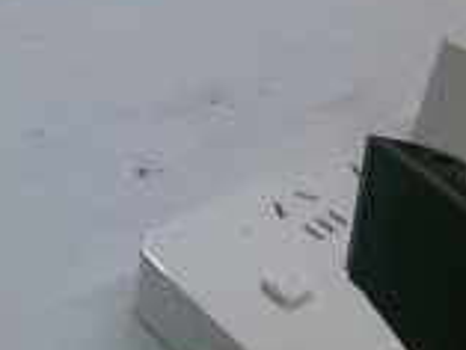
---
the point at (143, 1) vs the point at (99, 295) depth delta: 8.8 inches.
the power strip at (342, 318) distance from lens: 7.8 inches.
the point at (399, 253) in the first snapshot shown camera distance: 4.1 inches.
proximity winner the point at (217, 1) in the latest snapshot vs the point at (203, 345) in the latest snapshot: The point at (203, 345) in the latest snapshot.
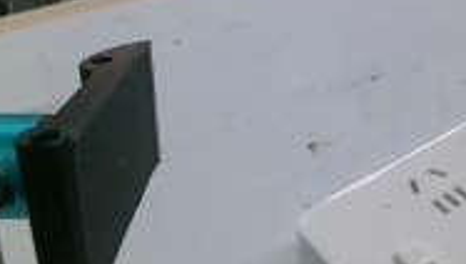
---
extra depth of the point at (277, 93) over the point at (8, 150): 10.2 inches.
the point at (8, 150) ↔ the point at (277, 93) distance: 10.6 inches.
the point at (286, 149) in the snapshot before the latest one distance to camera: 12.6 inches.
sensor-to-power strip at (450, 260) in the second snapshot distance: 7.8 inches.
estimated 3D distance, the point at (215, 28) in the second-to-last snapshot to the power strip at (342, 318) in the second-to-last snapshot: 10.6 inches.
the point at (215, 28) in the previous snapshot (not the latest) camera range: 16.8 inches.
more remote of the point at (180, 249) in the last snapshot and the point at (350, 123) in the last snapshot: The point at (350, 123) in the last snapshot.
